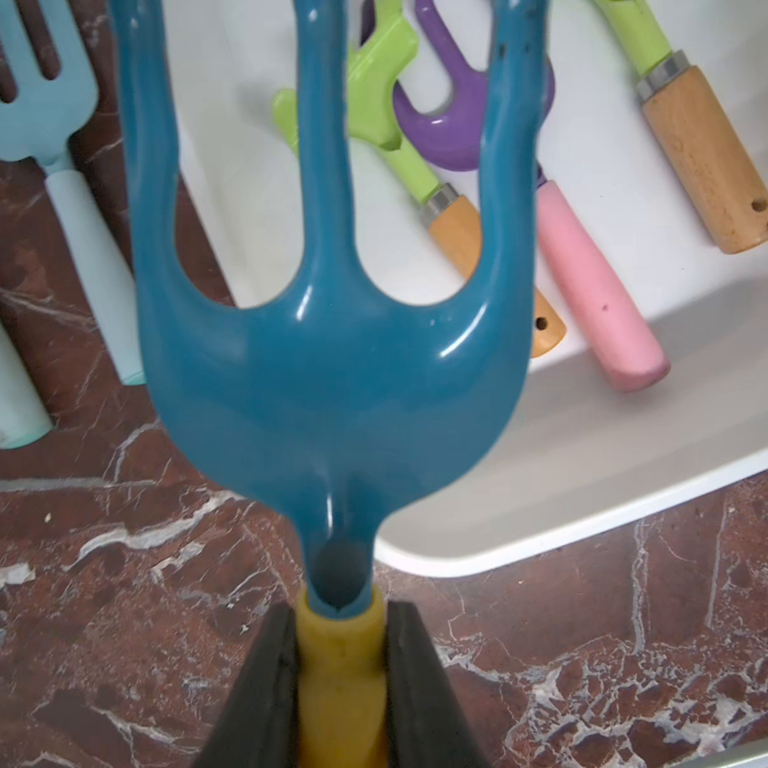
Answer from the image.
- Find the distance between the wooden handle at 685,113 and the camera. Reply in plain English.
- Looks like 18.9 centimeters.
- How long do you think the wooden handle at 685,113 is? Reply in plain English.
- It measures roughly 7.8 centimeters.
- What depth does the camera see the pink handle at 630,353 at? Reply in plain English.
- Around 19.9 centimeters.
